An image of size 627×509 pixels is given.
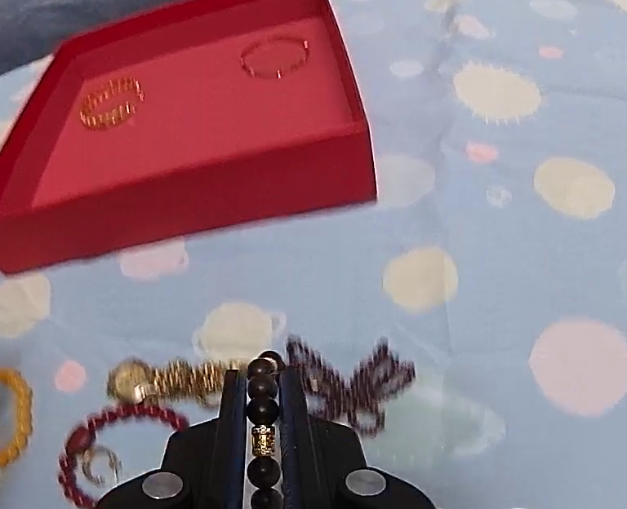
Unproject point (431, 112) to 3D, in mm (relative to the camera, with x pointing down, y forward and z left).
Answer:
(-88, 302, -74)

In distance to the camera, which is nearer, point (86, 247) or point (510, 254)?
point (510, 254)

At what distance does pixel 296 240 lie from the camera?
0.26m

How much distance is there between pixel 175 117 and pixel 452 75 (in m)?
0.20

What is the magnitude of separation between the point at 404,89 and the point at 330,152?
122mm

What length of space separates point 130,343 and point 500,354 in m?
0.17

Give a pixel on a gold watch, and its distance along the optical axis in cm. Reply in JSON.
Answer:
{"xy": [163, 379], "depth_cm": 21.9}

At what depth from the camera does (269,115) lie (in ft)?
1.09

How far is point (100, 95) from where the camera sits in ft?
1.32

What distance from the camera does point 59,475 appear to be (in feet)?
0.64

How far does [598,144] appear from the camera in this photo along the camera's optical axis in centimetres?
26.4

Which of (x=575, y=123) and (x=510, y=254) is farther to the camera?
(x=575, y=123)

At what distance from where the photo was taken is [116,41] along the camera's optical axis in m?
0.40

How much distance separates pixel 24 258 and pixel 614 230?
331 mm

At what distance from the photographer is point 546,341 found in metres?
0.20

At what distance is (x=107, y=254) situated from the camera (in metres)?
0.28

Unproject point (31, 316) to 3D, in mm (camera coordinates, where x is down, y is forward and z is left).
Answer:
(36, 260, 163)

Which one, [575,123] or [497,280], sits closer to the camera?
[497,280]

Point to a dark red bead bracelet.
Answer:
(82,444)
